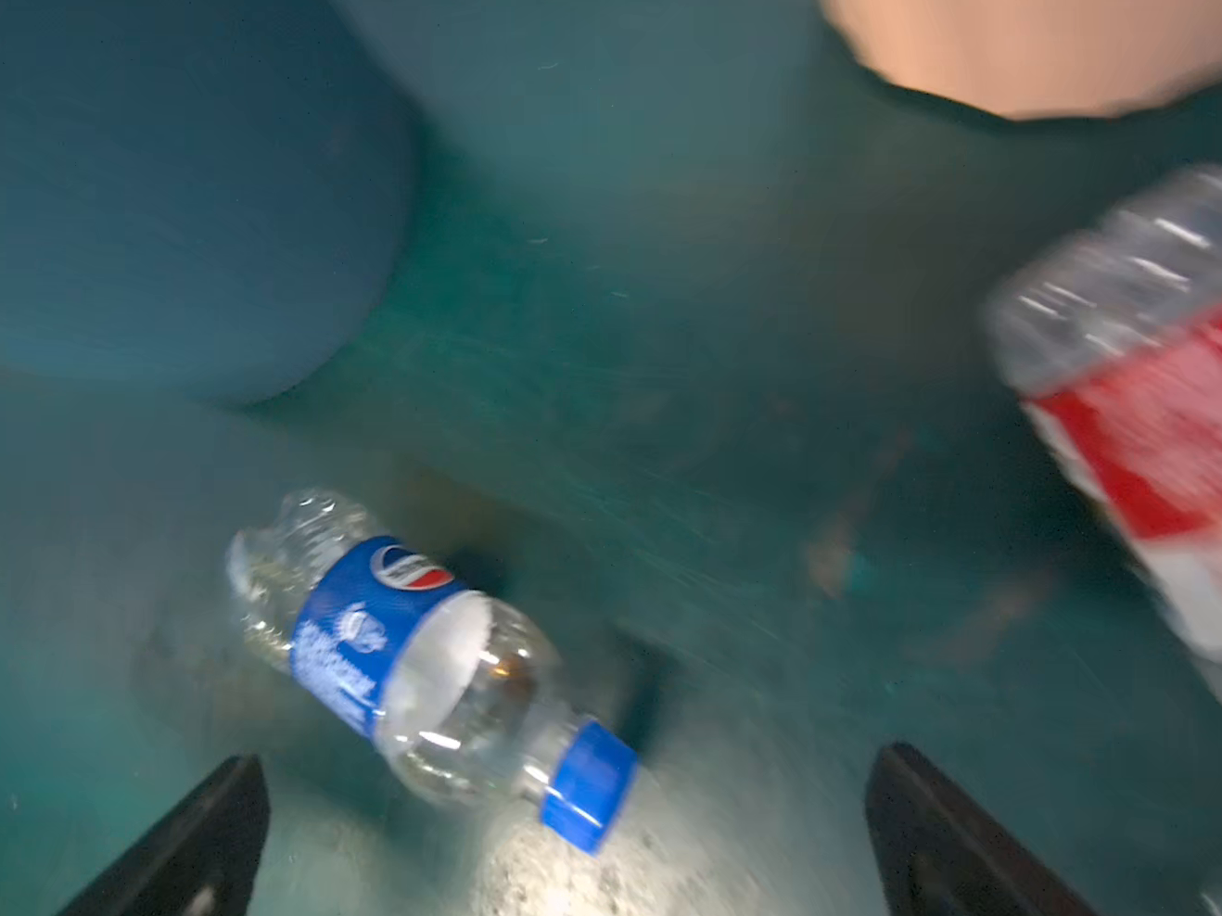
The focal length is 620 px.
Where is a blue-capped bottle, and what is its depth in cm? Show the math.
Pixel: (432, 665)
Edge pixels: (372, 743), (497, 601)
Apparent size = √((497 − 372)² + (743 − 601)²) = 189 px
Physical size ≈ 5.4 cm
Depth = focal length × physical size ÷ apparent size = 620 × 5.4 ÷ 189 = 17.7 cm
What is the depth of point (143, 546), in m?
0.325
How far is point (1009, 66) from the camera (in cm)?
18.0
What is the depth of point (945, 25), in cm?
17.7
